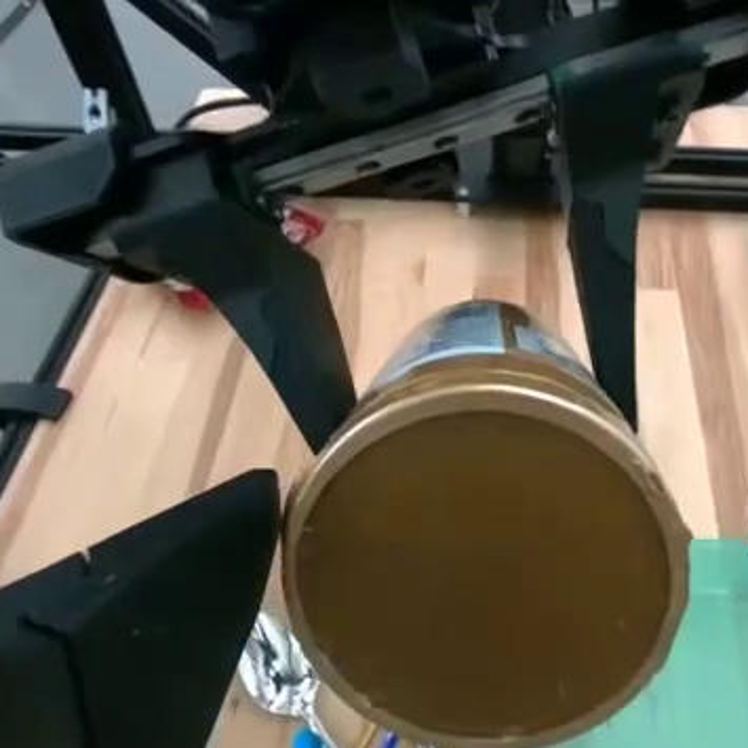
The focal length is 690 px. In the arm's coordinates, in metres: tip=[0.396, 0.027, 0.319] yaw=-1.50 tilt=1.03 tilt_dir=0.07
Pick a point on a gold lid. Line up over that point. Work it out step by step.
Gold lid: pixel (487, 559)
Going straight down, the gripper lands at: (523, 500)
Gap right in the image ≈ -0.007 m
Gap up in the image ≈ -0.012 m
Image right, in the arm's axes = (cos(yaw), sin(yaw)) = (cos(-1.50), sin(-1.50)) = (0.071, -0.997)
Image up, in the arm's axes = (-sin(yaw), cos(yaw)) = (0.997, 0.071)
Move = gap right × image right + gap up × image up = -0.007 × (0.071, -0.997) + (-0.012) × (0.997, 0.071) = (-0.012, 0.006) m
Target = tip + move = (0.396, 0.027) + (-0.012, 0.006) = (0.384, 0.033) m
Distance to move = √((-0.012)² + 0.006²) = 0.013 m
Lined up to begin with (within 0.02 m)? 0.013 < 0.02, so yes
